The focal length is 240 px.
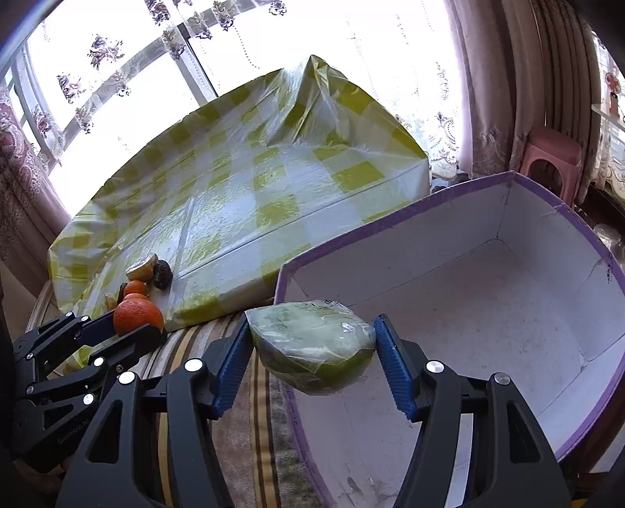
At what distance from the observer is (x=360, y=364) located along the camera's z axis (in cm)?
9.7

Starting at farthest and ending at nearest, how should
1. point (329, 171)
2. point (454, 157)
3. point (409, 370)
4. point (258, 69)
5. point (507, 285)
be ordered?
point (454, 157) > point (258, 69) > point (329, 171) > point (507, 285) > point (409, 370)

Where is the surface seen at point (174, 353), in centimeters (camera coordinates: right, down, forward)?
(-14.3, 9.6, 20.2)

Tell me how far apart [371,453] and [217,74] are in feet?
3.12

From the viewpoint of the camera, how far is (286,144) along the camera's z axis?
0.45 metres

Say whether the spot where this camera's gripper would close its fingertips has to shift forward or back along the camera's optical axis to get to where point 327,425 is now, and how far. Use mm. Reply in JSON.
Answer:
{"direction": "forward", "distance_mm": 39}

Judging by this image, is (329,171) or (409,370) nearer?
(409,370)

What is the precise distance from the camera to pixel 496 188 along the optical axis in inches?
8.46

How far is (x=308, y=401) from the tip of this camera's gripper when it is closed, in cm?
8.0

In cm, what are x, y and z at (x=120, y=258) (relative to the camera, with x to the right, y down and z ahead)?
(-47.6, -0.2, 45.1)

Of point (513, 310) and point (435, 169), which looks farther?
point (435, 169)

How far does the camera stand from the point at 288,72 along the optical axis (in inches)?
17.91

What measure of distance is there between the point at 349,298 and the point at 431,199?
0.15 meters

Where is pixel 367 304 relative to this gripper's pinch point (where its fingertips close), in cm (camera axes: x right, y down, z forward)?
(6.6, 2.0, 16.5)

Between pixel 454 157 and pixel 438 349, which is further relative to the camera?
pixel 454 157

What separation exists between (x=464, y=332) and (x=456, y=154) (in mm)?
1056

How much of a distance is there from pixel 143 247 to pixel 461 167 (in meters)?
1.30

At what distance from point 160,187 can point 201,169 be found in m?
0.17

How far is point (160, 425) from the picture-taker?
0.13m

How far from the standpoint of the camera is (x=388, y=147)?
291mm

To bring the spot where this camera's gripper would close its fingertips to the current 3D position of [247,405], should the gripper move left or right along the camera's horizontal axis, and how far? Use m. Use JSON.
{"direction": "left", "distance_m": 0.053}

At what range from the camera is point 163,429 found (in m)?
0.13

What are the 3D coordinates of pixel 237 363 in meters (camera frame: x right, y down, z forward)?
(-0.032, 0.043, 0.089)

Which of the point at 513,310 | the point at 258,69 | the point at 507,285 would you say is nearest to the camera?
the point at 513,310

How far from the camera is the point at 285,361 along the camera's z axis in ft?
0.30

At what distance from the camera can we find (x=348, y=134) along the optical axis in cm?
33.7

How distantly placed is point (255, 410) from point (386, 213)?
0.21 m
